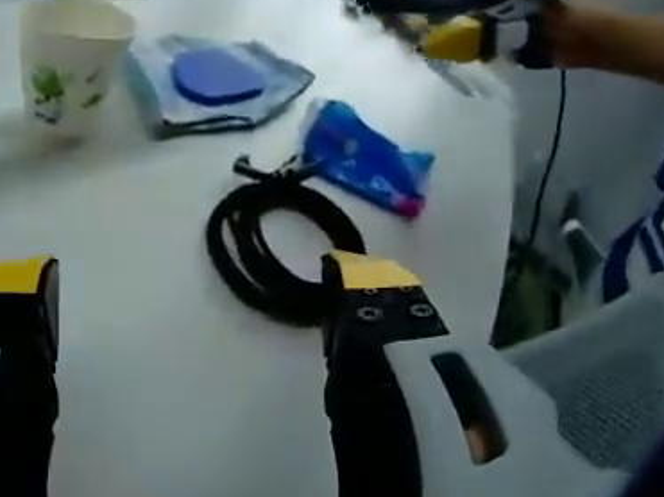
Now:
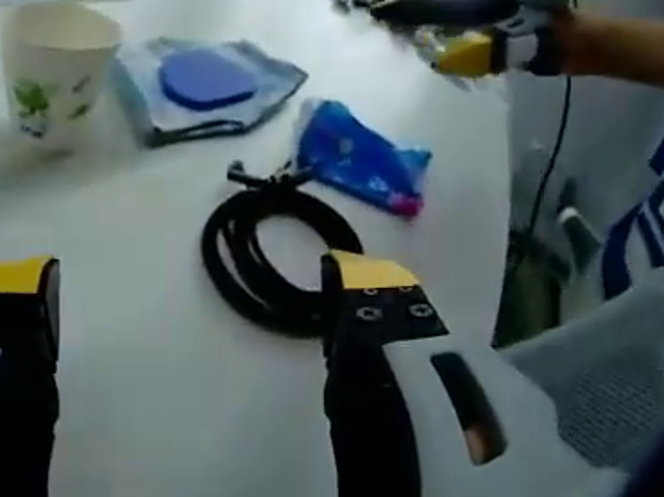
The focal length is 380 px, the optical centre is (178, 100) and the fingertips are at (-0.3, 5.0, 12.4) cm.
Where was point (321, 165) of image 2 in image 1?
[326, 164]
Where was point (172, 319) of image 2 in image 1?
[177, 309]
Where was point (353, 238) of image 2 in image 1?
[356, 235]
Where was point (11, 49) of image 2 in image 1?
[29, 38]
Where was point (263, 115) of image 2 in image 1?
[271, 113]
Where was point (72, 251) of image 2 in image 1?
[77, 241]
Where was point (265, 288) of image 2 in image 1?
[269, 279]
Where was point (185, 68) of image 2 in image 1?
[196, 66]
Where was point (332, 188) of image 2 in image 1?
[335, 186]
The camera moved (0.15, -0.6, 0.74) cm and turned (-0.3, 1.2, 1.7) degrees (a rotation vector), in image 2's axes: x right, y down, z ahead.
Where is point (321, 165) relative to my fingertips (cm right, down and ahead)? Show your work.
Match in image 1: (326, 164)
Lens distortion: small
Without the rotation = (326, 164) rotated by (0.3, -1.2, -1.7) degrees = (319, 157)
Disparity in y = 157 - 165 = -8 px, too small to triangulate
Depth ≈ 29.8 cm
Right of the camera ≈ 12.0 cm
Down from the camera ≈ 5.5 cm
Offset = (right, down, depth) - fingertips = (12.0, 5.5, 29.8) - (-0.3, 5.0, 12.4) = (12.3, 0.5, 17.4) cm
Between the fingers? no
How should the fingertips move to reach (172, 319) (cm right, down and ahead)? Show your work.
Match in image 1: (177, 309)
Lens distortion: too large to triangulate
Depth ≈ 16.6 cm
Right of the camera ≈ -0.3 cm
Down from the camera ≈ 10.9 cm
Offset = (right, down, depth) - fingertips = (-0.3, 10.9, 16.6) - (-0.3, 5.0, 12.4) = (0.0, 5.9, 4.2) cm
Between the fingers? no
